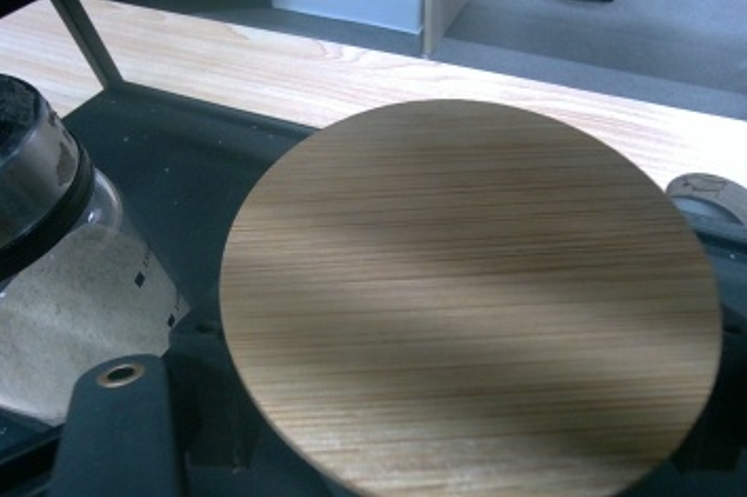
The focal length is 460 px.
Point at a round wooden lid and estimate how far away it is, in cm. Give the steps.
Location: (472, 300)
Edges: (221, 297), (716, 297)
Apparent size = 716 - 221 = 495 px
Real size ~ 7.6 cm
Depth = focal length * real size / apparent size = 460 * 7.6 / 495 = 7.1 cm
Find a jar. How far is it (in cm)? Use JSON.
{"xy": [68, 300], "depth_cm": 10.1}
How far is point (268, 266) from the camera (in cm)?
7.3
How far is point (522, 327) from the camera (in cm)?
6.7
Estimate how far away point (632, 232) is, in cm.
7.7
